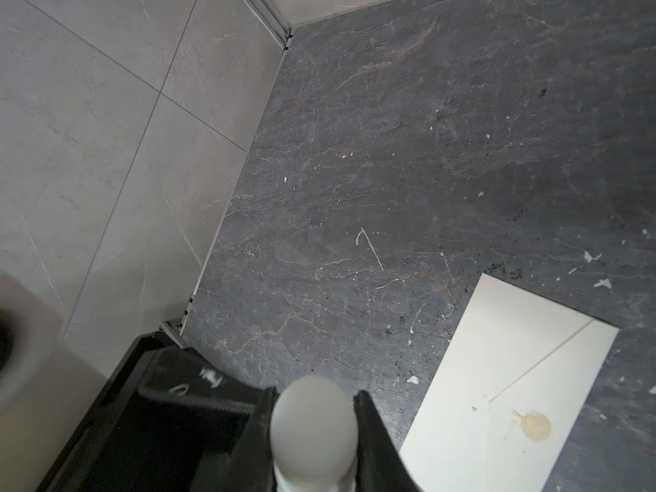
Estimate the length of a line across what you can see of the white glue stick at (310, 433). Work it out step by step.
Real span ≈ 2.2 cm
Opposite edges: (270, 433), (358, 433)
Span in the image = 358 - 270 = 88 px
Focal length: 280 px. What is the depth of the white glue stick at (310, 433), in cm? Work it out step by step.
Distance from the camera = focal length · real span / span in the image = 280 · 2.2 / 88 = 7.0 cm
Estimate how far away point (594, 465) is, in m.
0.227
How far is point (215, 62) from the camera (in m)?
0.610
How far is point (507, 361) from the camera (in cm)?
27.4
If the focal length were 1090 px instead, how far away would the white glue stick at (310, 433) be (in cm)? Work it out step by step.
Distance from the camera = focal length · real span / span in the image = 1090 · 2.2 / 88 = 27.2 cm
